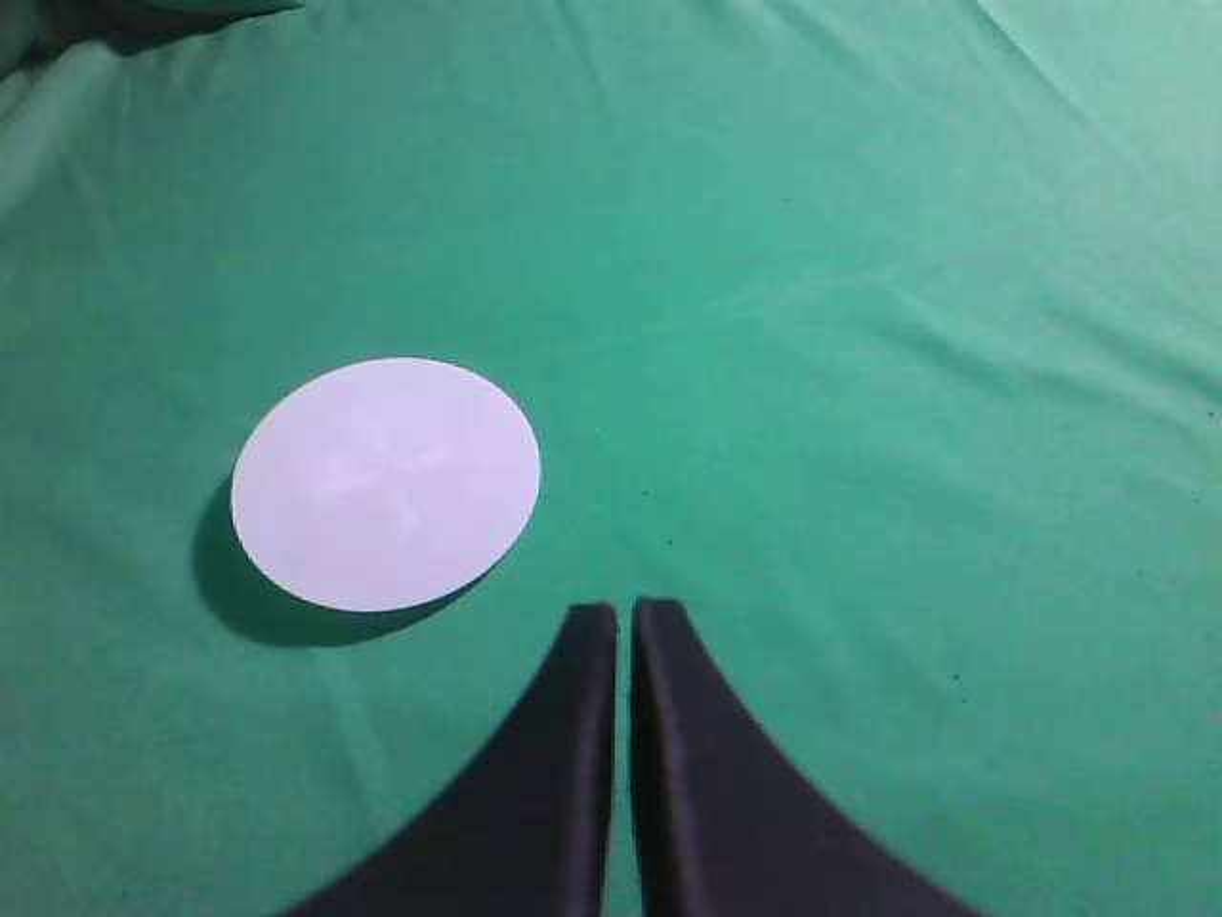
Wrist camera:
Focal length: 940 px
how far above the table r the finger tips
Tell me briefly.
The drop is 18.8 cm.
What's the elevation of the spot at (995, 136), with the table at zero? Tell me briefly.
Its height is 0.0 cm.
